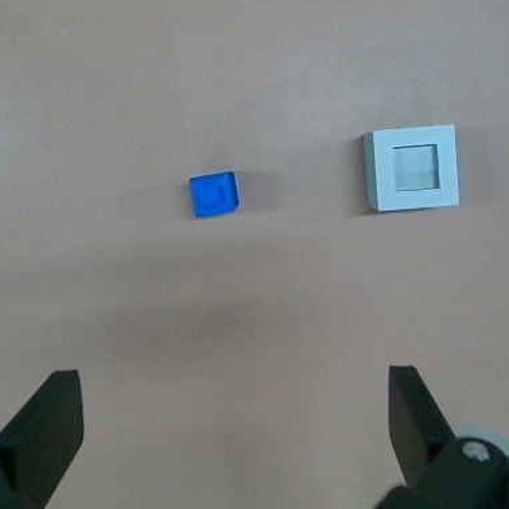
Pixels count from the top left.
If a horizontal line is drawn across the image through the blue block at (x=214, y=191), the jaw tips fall below it.
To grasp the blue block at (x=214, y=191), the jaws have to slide left.
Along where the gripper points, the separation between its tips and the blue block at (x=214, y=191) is 44 cm.
